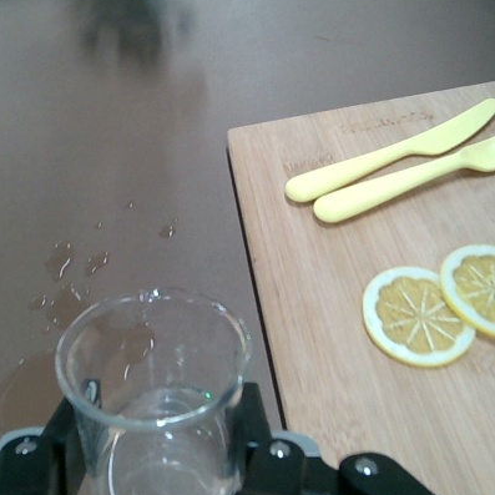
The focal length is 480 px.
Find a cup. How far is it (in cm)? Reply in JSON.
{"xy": [151, 362], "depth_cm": 17.6}
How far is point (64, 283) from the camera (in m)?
0.331
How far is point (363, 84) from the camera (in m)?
0.414
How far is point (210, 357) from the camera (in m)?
0.178
